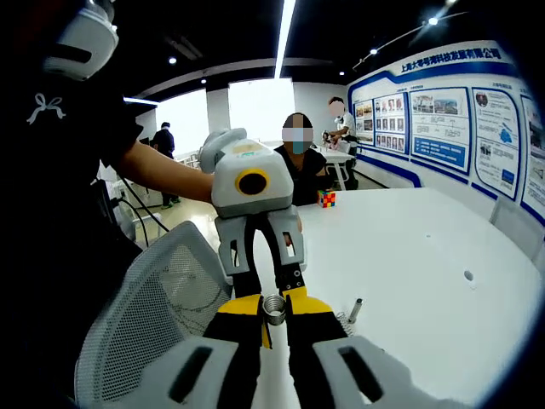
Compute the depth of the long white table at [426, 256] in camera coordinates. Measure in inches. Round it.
approx. 14in
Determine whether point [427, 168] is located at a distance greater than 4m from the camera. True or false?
false
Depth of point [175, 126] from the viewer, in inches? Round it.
approx. 161in
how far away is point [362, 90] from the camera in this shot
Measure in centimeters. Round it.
approx. 310cm
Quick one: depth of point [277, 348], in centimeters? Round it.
approx. 22cm
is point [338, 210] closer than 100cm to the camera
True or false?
true
